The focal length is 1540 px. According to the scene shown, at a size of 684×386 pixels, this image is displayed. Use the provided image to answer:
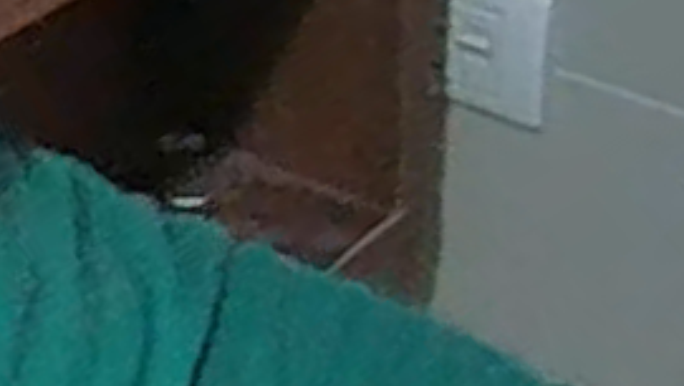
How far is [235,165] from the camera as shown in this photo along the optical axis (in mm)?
691

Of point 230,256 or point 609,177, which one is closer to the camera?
point 230,256

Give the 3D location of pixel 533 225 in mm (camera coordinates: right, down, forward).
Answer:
(93, 16, 745)

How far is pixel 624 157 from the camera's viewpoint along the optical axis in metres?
0.683

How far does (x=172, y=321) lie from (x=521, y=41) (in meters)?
0.448

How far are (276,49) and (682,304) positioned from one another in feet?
0.735

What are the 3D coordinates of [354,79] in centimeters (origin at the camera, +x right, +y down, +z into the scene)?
(0.5, -4.9, 66.3)

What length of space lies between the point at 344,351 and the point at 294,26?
396 millimetres

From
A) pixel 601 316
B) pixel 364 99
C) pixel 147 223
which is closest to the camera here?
pixel 147 223

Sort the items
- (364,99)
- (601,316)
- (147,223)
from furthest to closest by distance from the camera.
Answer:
1. (601,316)
2. (364,99)
3. (147,223)

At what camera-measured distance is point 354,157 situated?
689mm

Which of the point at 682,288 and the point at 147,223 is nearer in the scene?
the point at 147,223

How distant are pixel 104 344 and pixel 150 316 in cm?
1.1

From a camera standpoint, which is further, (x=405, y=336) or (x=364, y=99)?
(x=364, y=99)

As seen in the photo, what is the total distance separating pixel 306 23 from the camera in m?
0.659

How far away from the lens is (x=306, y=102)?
0.684 meters

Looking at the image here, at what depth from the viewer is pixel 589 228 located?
2.376 ft

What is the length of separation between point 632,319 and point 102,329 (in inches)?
20.71

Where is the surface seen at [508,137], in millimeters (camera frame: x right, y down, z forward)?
(78, -26, 723)

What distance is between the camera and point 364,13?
0.639m

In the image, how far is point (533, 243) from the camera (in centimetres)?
75.2

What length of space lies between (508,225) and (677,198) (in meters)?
0.104

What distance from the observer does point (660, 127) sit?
0.658 m
